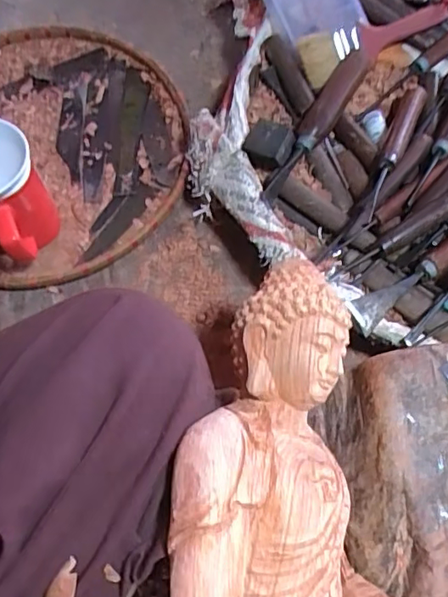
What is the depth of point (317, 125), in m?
0.478
